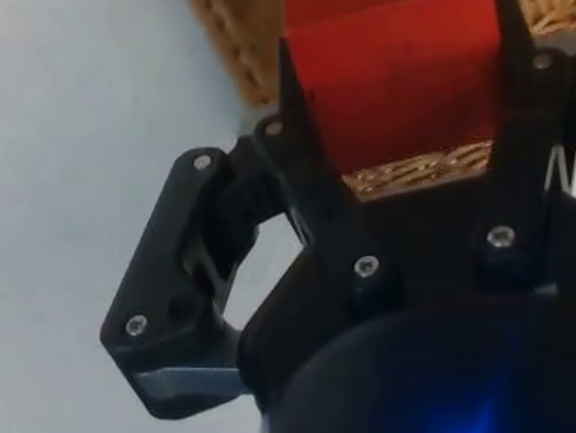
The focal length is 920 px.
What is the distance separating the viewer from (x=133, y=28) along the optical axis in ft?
1.281

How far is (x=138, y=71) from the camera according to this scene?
0.406 metres

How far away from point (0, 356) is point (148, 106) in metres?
0.205

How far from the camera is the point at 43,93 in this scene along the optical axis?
16.25 inches

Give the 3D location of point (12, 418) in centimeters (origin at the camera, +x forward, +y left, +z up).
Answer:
(58.3, 17.1, -12.5)

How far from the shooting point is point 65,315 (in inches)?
20.37

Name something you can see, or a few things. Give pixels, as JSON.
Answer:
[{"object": "red cube", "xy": [392, 31]}]

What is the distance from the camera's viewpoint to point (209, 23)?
321 millimetres

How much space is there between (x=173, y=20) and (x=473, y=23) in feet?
0.730

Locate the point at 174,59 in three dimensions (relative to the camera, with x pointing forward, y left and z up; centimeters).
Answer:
(40.2, 5.0, 6.9)

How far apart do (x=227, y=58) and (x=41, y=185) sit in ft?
0.526

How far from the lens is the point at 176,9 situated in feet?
1.262

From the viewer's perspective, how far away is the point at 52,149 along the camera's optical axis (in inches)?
17.11

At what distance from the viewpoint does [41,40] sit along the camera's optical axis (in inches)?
15.49
